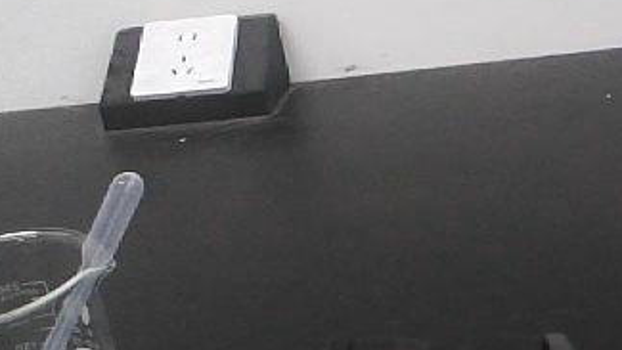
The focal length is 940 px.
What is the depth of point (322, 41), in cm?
86.6
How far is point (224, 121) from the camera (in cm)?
79.5
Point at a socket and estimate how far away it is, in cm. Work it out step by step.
Pixel: (194, 67)
Edge pixels: (106, 79), (285, 61)
Apparent span = sqrt((285 - 106)**2 + (79 - 61)**2) = 180 px
Actual span ~ 15.2 cm
Distance = focal length * actual span / apparent span = 940 * 15.2 / 180 = 79.4 cm
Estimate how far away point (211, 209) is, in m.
0.628
